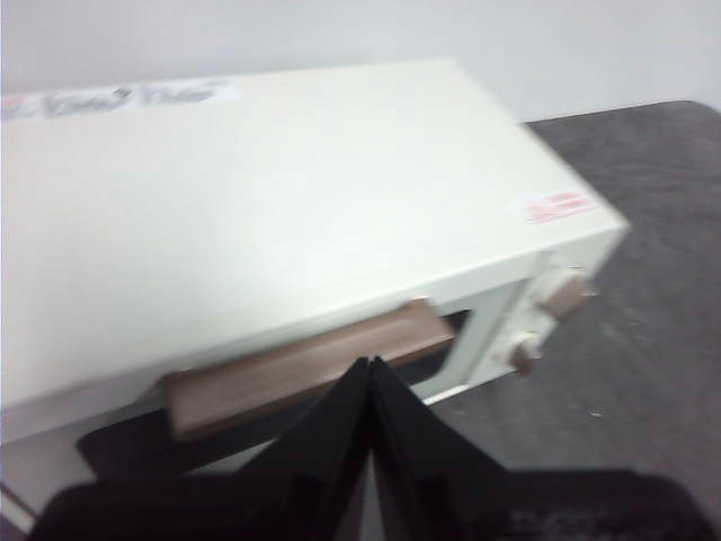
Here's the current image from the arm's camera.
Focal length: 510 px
The scene depth at the spot at (615, 352) is 0.51 m.
In this image, the depth of the spot at (165, 373) is roughly 0.22 m.
From where the picture was taken, the spot at (598, 437) is about 0.45 m away.
The distance between the lens and the spot at (551, 286) is 0.33 m.
Looking at the spot at (629, 508) and the spot at (668, 24), the camera sits closer to the spot at (629, 508).
